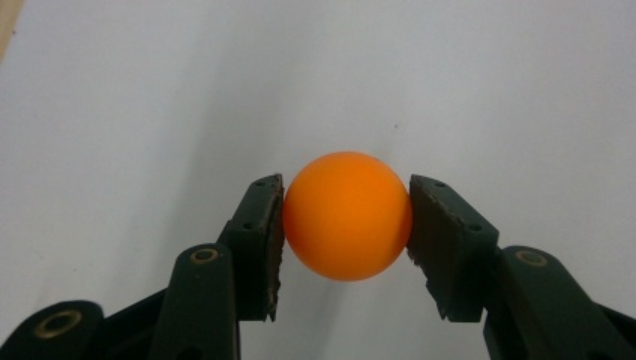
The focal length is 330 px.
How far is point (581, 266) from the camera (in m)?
0.15
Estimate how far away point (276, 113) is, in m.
0.18
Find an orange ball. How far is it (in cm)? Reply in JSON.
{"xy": [347, 201], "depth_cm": 7.9}
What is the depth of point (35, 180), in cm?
20.3
